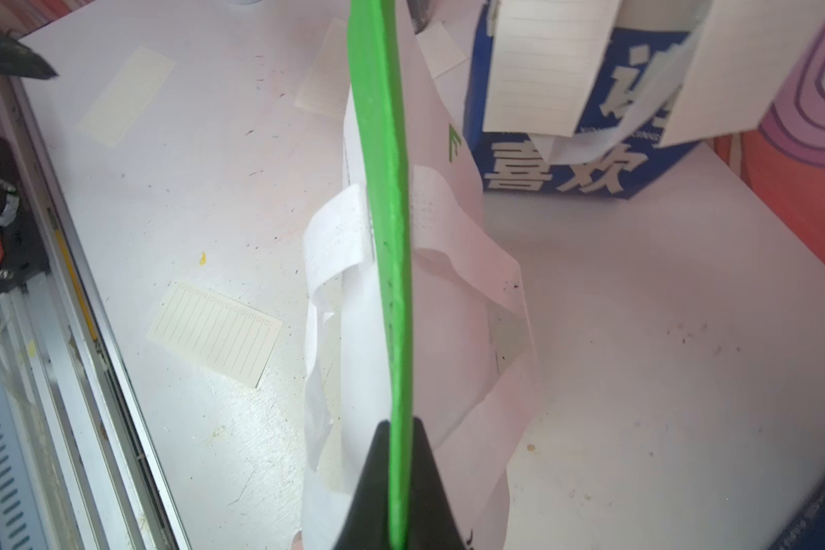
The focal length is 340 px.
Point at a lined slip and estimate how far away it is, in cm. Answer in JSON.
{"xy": [206, 326], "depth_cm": 38.4}
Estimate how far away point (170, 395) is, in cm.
36.6
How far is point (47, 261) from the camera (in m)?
0.407
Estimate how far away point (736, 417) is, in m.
0.347
